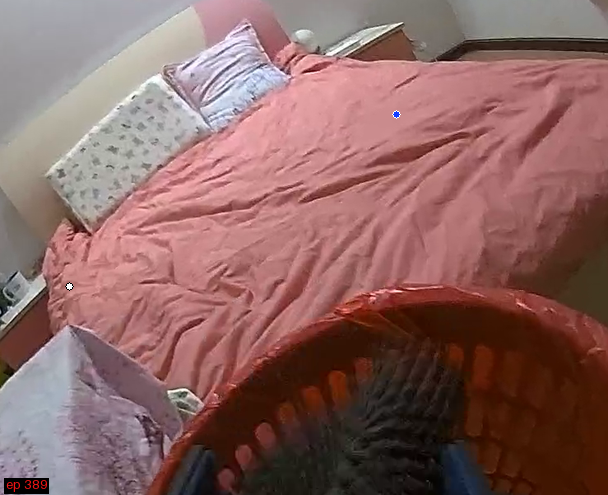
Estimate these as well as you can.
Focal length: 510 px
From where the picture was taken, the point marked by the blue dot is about 1.23 m away.
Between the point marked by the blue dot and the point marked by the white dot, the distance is 1.12 m.
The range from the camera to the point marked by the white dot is 1.52 m.
